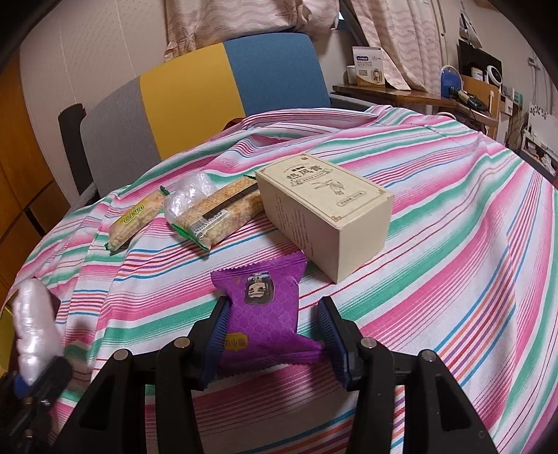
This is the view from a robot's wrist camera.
Does the spot at pixel <141, 255> appear deeper in the image than the spot at pixel <334, 107>?
1) Yes 2) No
2
What distance separates the spot at pixel <298, 82> from the camera?
1) 1437 mm 2) 689 mm 3) 331 mm
2
In this image, is the spot at pixel <104, 183> over 1700 mm away from the camera?
1) Yes 2) No
2
Looking at this photo, what's the depth of the spot at pixel <374, 131>?
1) 327 mm 2) 217 mm
1
